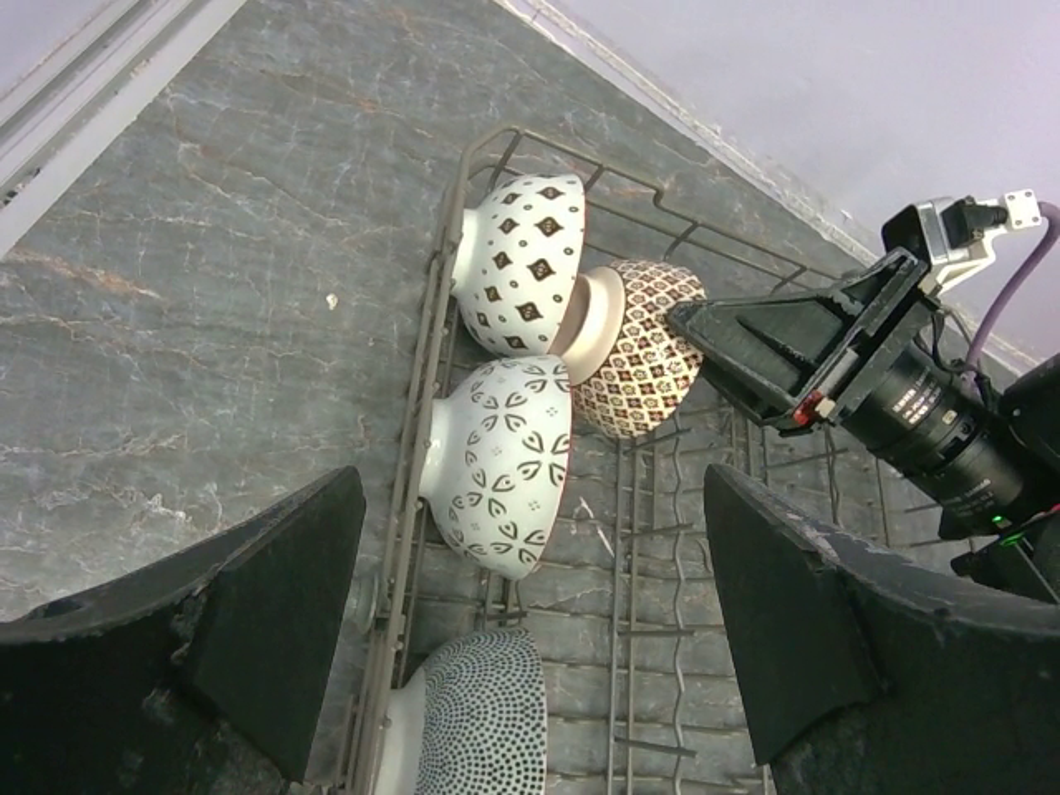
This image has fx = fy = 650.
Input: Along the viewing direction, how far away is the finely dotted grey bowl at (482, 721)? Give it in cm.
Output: 25 cm.
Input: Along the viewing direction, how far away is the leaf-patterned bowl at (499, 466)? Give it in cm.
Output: 28 cm.
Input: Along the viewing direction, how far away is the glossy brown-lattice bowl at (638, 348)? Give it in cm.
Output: 35 cm.
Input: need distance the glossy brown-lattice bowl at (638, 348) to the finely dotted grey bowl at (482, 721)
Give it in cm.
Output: 20 cm.
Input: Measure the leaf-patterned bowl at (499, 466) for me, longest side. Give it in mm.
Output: 97 mm.
